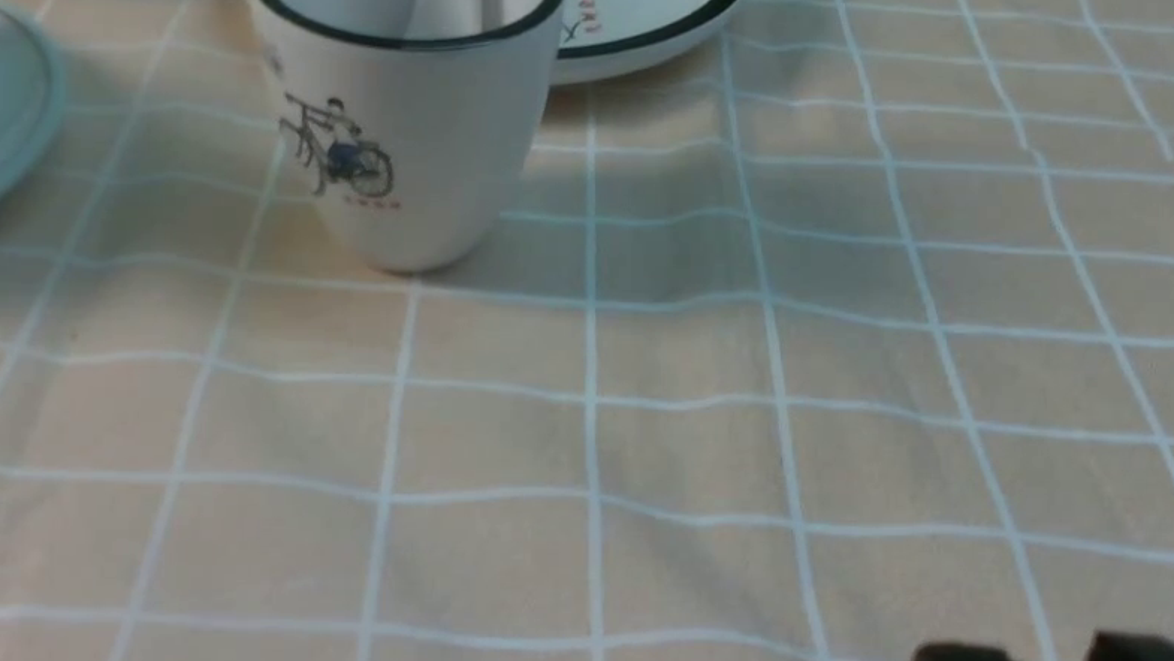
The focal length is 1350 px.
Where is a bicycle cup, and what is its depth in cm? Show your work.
Pixel: (407, 112)
Endpoints: (277, 92), (548, 92)
Size in pixels = 548 - 277 = 271 px
Actual size ~ 6.7 cm
Distance from the camera = focal length * actual size / size in pixels = 1350 * 6.7 / 271 = 33.4 cm
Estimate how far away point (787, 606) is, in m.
0.294
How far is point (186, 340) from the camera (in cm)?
34.7
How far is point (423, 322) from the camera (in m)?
0.359
